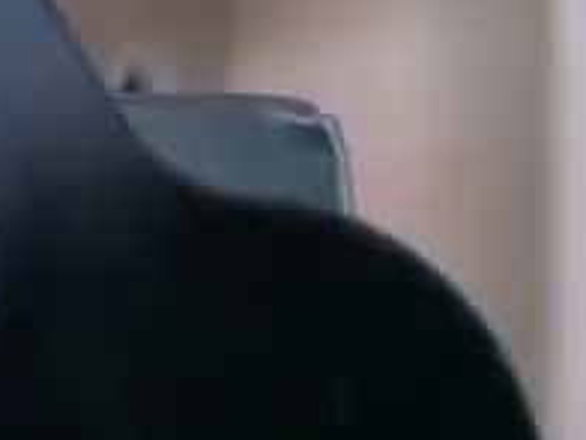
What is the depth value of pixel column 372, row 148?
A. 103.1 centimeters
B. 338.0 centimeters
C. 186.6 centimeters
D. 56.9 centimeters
D. 56.9 centimeters
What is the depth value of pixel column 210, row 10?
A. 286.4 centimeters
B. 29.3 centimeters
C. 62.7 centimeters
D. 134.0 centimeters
C. 62.7 centimeters
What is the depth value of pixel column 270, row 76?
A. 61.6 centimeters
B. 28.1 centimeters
A. 61.6 centimeters
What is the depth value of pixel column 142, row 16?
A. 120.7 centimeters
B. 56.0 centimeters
B. 56.0 centimeters
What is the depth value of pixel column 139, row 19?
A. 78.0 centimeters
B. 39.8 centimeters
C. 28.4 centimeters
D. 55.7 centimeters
D. 55.7 centimeters
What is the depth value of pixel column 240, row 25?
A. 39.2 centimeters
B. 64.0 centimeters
B. 64.0 centimeters
